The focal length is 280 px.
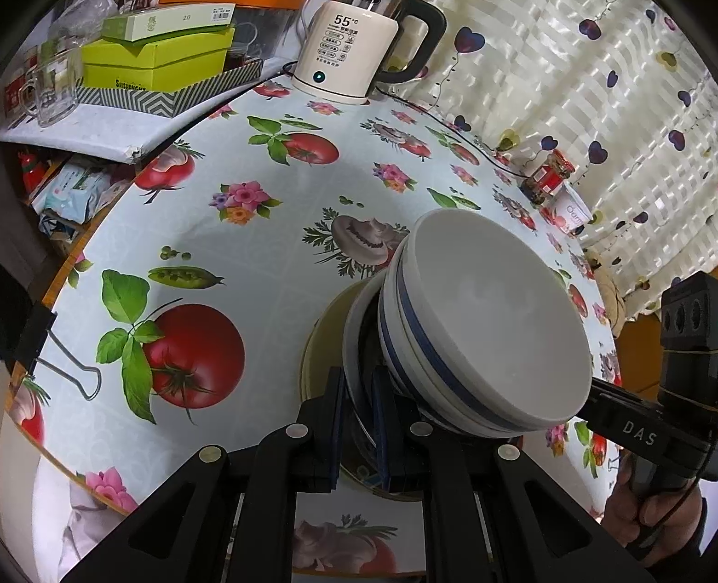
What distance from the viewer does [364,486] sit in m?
0.12

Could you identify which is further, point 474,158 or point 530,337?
point 474,158

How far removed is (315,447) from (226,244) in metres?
0.17

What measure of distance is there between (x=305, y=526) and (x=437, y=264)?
0.518 ft

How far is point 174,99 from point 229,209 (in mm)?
201

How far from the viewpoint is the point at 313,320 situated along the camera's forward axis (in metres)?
0.19

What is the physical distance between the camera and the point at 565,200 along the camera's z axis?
1.620ft

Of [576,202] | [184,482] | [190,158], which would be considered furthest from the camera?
[576,202]

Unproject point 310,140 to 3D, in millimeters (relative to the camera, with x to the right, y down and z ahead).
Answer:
(-57, -181, 301)

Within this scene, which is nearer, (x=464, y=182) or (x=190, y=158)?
(x=190, y=158)

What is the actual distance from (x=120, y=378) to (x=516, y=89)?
0.78 m

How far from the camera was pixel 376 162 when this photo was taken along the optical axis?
32.4cm

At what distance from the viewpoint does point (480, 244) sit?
0.426 feet

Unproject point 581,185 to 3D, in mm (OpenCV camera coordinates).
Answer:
(608, -300, 557)

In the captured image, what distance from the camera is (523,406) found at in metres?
0.08

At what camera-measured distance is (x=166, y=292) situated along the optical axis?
0.518ft

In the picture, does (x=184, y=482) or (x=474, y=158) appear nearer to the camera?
(x=184, y=482)

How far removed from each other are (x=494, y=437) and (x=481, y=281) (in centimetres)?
6.7

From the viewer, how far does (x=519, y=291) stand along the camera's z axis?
127mm

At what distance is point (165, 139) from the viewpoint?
0.24 meters

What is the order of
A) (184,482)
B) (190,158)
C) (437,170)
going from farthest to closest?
(437,170) → (190,158) → (184,482)

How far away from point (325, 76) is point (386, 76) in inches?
4.13

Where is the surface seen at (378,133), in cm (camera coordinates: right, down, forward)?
(2.9, -23.8, 37.8)
